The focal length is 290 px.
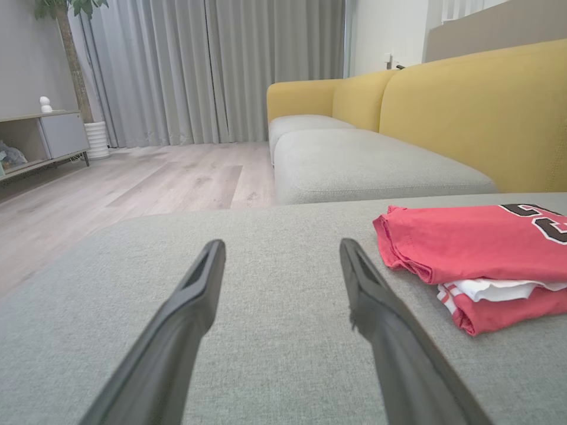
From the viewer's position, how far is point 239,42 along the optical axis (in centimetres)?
332.6

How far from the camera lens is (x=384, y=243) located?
325mm

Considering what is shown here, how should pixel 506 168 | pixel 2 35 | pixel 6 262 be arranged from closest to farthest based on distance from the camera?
pixel 506 168, pixel 6 262, pixel 2 35

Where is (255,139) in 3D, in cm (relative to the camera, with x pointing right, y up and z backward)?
(-35.8, 93.8, -371.1)

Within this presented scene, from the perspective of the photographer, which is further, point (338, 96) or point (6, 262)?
point (338, 96)

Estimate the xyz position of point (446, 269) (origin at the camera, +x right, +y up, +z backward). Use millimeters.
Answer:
(134, -47, -235)

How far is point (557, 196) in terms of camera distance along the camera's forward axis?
1.620 feet

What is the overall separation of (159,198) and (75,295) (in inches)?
60.26

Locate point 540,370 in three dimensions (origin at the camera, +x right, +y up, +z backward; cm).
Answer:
(17.8, -11.0, -18.7)

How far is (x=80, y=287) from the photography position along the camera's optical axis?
0.982 ft

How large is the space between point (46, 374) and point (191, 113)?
373.3cm

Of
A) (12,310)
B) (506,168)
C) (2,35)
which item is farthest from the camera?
(2,35)

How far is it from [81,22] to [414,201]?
413.2cm

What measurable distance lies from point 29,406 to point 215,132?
3.716 m

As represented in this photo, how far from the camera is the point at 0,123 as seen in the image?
204.3 cm

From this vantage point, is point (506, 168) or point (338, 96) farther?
point (338, 96)

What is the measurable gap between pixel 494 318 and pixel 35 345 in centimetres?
37.3

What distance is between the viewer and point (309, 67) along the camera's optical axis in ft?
11.356

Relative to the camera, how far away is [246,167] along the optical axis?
7.780ft

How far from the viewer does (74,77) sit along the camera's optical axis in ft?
8.980

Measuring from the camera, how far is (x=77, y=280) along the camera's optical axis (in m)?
0.315

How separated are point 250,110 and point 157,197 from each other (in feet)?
7.277

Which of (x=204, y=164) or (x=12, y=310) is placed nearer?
(x=12, y=310)
